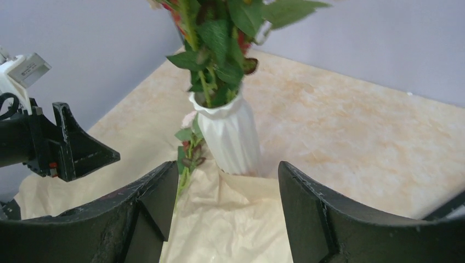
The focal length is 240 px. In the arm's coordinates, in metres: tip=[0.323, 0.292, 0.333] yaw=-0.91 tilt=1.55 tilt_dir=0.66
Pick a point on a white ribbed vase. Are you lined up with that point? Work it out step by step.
White ribbed vase: at (226, 121)
Going straight down, the gripper lands at: (263, 262)
Error right in the picture ≈ -0.021 m
Error up in the picture ≈ 0.126 m
Picture right, in the arm's axes = (cos(yaw), sin(yaw)) = (cos(-0.91), sin(-0.91)) = (0.614, -0.790)
Picture up, in the arm's axes = (-sin(yaw), cos(yaw)) = (0.790, 0.614)
Move = error right × picture right + error up × picture up = -0.021 × (0.614, -0.790) + 0.126 × (0.790, 0.614) = (0.087, 0.094) m
Target = tip + move = (0.323, 0.292) + (0.087, 0.094) = (0.410, 0.386) m
Length of the move = √(0.087² + 0.094²) = 0.128 m
Lined up (within 0.02 m)? 0.128 ≥ 0.02, so no
